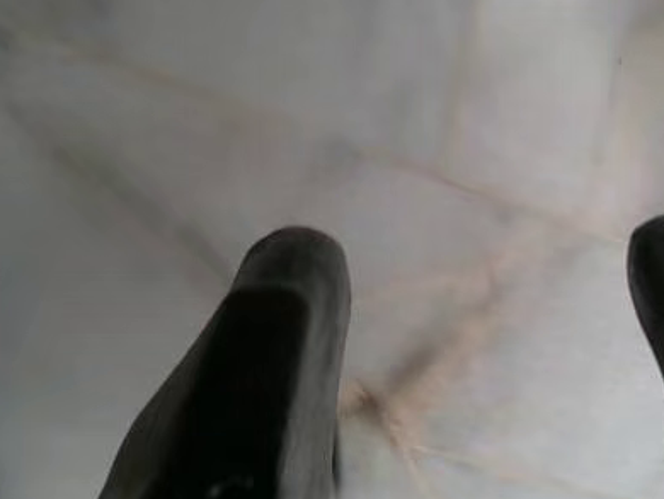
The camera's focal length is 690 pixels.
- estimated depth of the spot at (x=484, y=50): 629 mm
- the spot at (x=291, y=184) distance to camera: 630 mm
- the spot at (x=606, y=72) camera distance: 625 mm
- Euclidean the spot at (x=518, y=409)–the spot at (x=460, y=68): 314 mm
